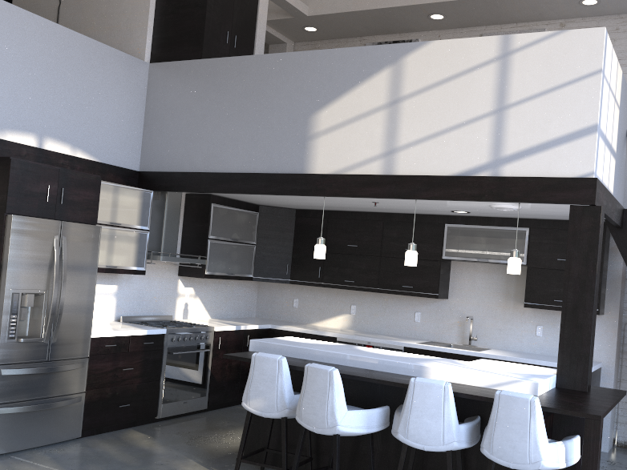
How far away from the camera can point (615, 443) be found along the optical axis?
287 inches

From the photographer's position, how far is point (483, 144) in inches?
216

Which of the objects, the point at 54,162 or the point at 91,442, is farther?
the point at 54,162

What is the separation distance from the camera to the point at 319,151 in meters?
6.21

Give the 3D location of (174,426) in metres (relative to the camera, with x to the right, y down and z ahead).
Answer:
(-1.29, 1.78, 6.59)

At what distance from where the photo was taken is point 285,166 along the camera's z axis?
637 cm

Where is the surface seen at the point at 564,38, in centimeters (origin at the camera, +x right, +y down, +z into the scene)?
(186, -145, 525)

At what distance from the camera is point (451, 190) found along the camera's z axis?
5.55 meters

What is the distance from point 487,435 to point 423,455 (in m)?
0.83

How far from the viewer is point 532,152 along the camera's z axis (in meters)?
5.29

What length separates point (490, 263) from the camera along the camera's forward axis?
25.3 feet

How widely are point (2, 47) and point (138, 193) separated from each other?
1670 mm

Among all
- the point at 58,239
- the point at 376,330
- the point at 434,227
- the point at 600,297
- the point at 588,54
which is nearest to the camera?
the point at 588,54

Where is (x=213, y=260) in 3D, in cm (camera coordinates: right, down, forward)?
(-109, 28, 778)

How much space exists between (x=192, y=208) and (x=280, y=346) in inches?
108

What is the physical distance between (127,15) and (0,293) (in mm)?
3520

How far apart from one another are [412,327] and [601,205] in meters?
3.25

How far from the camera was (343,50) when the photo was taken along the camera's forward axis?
20.3ft

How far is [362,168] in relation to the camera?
599 cm

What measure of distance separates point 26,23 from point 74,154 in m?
1.16

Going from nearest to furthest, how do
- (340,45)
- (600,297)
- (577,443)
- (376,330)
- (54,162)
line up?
1. (577,443)
2. (54,162)
3. (600,297)
4. (376,330)
5. (340,45)

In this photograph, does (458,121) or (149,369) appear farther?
(149,369)

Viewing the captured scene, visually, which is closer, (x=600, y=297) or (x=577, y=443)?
(x=577, y=443)
